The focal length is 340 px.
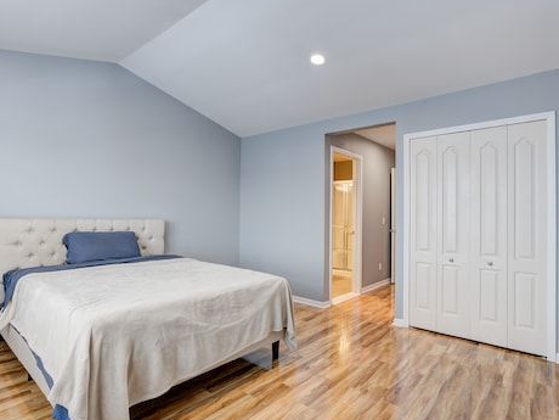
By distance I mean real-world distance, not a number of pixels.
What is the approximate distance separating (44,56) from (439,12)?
3.64 metres

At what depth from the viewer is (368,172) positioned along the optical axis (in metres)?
5.24

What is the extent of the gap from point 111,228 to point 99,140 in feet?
3.21

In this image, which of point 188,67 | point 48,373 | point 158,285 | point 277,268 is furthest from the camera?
point 277,268

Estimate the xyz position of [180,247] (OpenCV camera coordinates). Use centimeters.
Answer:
(-131, 50, 458)

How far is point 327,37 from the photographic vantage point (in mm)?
2922

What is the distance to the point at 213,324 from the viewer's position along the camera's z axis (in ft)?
7.39

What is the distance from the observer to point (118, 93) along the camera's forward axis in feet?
13.1

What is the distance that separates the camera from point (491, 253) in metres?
3.06

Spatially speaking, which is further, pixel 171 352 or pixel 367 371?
pixel 367 371

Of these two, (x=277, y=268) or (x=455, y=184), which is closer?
(x=455, y=184)

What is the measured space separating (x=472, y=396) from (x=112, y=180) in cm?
394

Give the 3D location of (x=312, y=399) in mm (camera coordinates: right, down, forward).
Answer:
(217, 1219, 2195)

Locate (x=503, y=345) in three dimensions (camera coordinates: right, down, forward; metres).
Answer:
(2.00, 1.20, 2.99)

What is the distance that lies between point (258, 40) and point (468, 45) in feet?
5.84

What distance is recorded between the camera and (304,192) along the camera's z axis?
14.9ft

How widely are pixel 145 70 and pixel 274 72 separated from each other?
156cm

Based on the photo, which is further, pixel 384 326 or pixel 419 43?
pixel 384 326

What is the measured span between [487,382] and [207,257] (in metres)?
3.56

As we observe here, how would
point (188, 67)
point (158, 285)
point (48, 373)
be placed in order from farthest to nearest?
point (188, 67)
point (158, 285)
point (48, 373)

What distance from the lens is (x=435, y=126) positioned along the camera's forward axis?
134 inches

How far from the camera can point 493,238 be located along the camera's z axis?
3046mm

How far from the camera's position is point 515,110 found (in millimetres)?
2937
